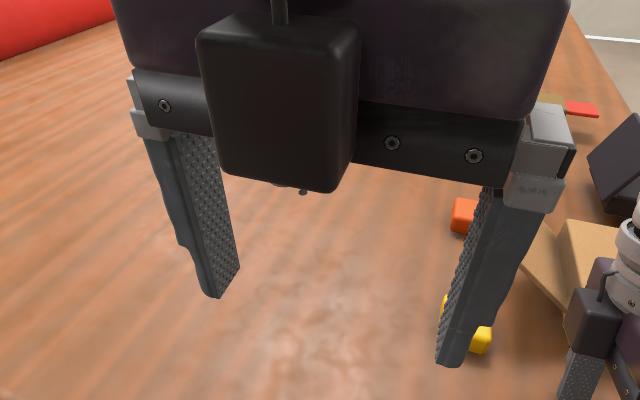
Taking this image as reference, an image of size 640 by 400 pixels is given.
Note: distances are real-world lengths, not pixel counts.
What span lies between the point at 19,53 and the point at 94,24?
287 mm

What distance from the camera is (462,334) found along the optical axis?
0.522 feet

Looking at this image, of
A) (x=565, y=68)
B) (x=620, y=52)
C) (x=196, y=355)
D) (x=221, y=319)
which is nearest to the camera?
(x=196, y=355)

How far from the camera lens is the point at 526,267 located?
376mm

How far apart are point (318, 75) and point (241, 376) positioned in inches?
14.94

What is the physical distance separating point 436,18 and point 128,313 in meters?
0.468

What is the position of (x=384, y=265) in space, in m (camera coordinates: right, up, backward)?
(0.083, -0.084, -0.502)

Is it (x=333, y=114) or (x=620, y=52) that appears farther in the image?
(x=620, y=52)

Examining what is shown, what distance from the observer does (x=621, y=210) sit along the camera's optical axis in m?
0.538

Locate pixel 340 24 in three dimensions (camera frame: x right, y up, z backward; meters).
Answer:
(0.004, 0.037, -0.083)

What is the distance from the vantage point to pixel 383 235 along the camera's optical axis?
21.44 inches

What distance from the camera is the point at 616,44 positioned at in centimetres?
374.5

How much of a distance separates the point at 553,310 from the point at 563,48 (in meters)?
1.019

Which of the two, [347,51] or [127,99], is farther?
[127,99]

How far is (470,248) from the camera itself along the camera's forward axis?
13.9cm

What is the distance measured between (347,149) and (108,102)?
933 mm

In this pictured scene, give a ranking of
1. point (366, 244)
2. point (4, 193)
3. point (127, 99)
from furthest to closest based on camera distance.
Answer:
point (127, 99)
point (4, 193)
point (366, 244)

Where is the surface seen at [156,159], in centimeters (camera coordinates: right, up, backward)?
(-6.4, 1.6, -15.4)

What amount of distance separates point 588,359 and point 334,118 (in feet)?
1.251

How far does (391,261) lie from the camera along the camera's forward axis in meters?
0.507

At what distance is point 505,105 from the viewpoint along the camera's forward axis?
0.088m

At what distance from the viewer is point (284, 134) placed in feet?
0.284
